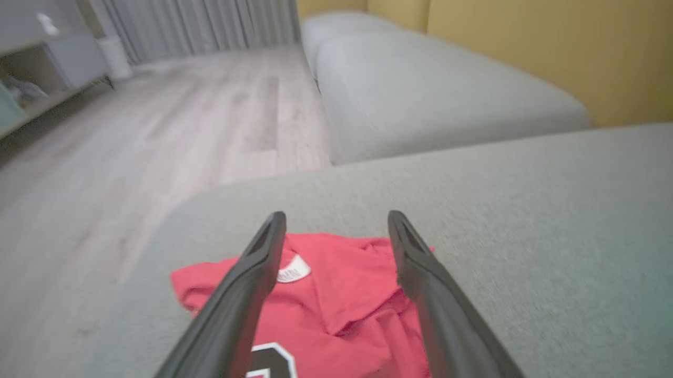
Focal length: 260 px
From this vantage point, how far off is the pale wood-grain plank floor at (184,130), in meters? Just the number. 1.390
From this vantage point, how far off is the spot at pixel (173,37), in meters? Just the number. 2.754
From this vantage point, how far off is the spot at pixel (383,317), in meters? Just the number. 0.171
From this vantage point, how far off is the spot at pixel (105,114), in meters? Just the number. 1.693
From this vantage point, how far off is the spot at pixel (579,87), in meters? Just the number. 0.641
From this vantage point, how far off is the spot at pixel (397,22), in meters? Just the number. 1.644
